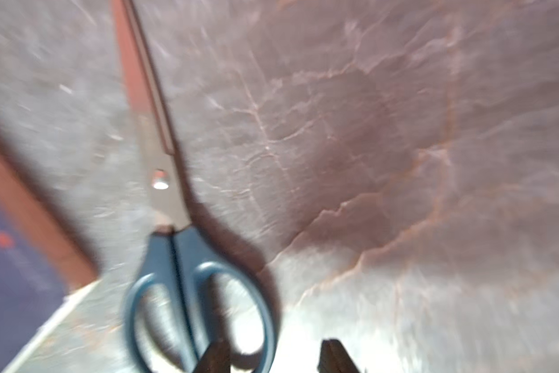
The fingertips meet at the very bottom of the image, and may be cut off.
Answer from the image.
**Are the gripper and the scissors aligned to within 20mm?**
No.

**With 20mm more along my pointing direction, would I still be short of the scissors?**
Yes.

